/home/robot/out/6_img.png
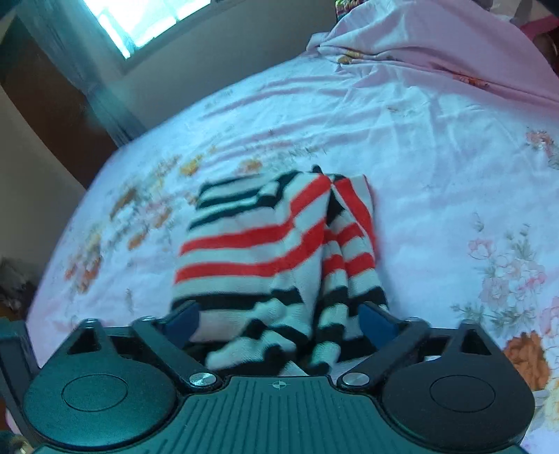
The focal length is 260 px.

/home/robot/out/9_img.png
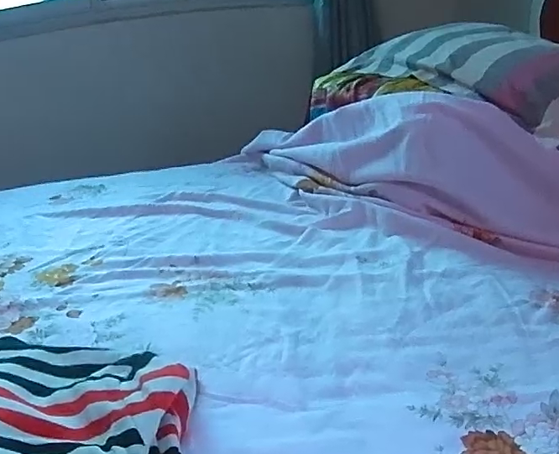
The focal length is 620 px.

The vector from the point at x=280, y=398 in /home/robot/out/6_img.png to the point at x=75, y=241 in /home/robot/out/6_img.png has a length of 0.966 m.
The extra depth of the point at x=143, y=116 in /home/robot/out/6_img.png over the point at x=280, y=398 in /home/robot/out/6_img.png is 1.637 m.
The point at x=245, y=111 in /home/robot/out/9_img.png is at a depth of 2.196 m.
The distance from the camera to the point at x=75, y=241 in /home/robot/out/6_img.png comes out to 0.708 m.
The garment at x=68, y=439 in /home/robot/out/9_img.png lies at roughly 0.466 m from the camera.
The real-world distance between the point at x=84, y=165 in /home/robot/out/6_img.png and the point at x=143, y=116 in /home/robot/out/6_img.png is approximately 0.972 m.
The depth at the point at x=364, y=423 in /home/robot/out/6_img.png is 0.042 m.
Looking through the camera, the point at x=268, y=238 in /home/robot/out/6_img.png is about 0.255 m away.
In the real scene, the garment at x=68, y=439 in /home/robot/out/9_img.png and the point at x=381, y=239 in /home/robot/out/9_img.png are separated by 0.615 m, point to point.
